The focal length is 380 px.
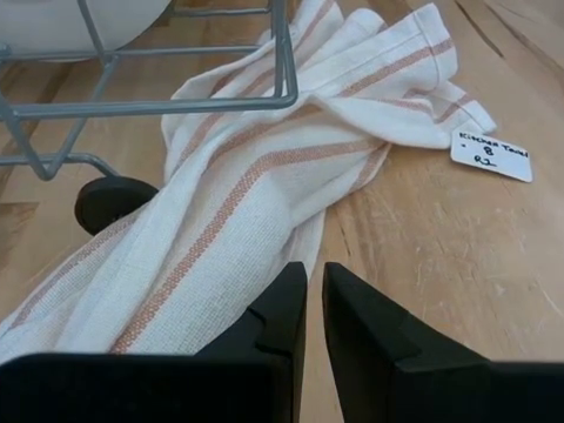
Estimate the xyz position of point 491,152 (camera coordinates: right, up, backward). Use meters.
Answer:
(0.136, 0.038, -0.251)

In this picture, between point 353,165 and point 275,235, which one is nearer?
point 275,235

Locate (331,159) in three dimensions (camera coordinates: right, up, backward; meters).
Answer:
(0.027, 0.028, -0.209)

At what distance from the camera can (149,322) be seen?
13.5cm

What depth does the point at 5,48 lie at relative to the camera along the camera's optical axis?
0.24 metres

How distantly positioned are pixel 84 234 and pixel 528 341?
22.5 cm

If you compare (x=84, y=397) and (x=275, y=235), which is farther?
(x=275, y=235)

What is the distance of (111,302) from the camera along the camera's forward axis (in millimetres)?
133

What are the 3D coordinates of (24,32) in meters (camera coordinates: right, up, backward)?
(-0.168, 0.116, -0.239)

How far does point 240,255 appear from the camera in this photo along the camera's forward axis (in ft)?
0.51

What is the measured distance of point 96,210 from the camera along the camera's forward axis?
183 millimetres

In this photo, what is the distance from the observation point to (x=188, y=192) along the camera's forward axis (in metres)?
0.16

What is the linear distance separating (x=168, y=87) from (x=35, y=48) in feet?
0.30

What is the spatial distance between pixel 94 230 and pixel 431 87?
234 millimetres

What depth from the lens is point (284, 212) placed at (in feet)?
0.59

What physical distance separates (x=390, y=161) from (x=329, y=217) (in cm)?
6.5

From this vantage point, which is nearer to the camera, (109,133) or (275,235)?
(275,235)

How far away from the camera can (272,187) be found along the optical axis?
179 millimetres

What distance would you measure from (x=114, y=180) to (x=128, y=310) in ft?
0.23

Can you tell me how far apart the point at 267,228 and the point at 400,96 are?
0.15 metres

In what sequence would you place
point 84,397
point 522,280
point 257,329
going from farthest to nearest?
point 522,280 → point 257,329 → point 84,397

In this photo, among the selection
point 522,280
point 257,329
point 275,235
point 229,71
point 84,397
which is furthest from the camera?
point 229,71

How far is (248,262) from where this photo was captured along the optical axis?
0.16 meters
